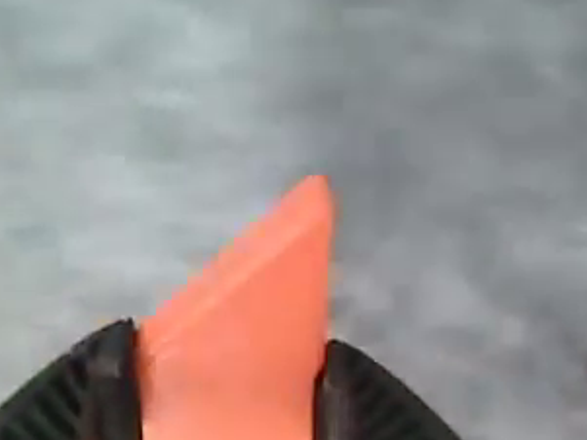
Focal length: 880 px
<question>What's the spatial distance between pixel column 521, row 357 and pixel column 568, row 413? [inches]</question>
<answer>approx. 0.6 inches</answer>
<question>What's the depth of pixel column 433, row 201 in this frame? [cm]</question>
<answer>approx. 18.0 centimeters</answer>
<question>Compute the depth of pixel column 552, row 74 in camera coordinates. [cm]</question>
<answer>approx. 17.4 centimeters</answer>
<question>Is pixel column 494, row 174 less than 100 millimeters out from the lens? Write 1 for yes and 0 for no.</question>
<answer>0</answer>
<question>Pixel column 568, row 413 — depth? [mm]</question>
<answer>approx. 190 millimeters</answer>
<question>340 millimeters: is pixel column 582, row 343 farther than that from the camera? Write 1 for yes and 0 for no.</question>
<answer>0</answer>
